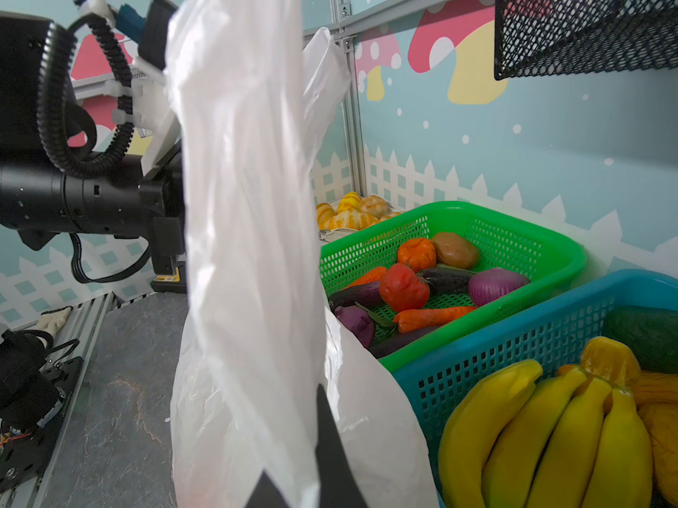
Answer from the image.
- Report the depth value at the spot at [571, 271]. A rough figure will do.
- 0.37 m
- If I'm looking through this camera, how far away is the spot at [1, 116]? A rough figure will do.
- 0.14 m
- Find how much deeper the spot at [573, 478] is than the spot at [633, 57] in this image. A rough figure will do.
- 0.09 m
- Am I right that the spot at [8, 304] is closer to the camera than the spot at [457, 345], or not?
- no
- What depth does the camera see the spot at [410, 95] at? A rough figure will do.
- 0.59 m
